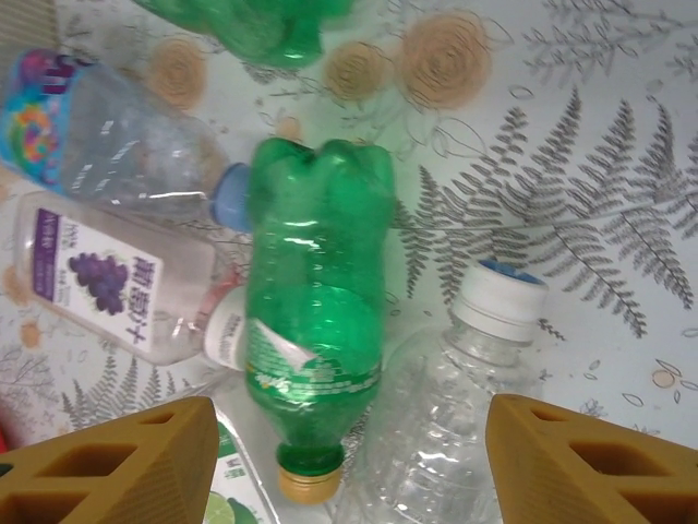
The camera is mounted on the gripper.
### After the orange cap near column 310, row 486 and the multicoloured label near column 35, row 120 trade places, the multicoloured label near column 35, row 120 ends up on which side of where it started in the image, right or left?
Right

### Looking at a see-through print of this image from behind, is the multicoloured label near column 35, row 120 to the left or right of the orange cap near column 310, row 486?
Right

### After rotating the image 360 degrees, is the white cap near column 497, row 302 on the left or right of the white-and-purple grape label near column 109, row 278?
Right

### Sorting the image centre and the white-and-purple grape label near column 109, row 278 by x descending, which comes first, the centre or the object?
The centre

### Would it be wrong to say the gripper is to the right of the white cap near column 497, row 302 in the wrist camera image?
Yes

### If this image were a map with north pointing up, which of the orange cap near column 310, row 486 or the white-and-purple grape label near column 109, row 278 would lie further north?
The white-and-purple grape label

